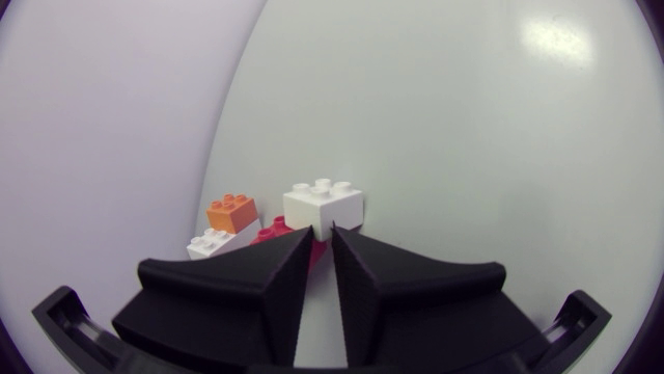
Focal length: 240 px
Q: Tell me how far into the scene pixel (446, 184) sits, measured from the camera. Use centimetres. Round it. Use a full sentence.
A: Relative to the camera, pixel (446, 184) sits at a depth of 10cm.
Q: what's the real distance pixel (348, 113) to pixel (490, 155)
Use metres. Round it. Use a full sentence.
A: Measured in 3D, the distance from pixel (348, 113) to pixel (490, 155) is 0.09m.
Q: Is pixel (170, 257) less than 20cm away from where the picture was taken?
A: no
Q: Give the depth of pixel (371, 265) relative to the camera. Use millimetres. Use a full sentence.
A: The distance from the camera to pixel (371, 265) is 70mm.
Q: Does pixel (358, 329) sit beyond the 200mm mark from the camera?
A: no
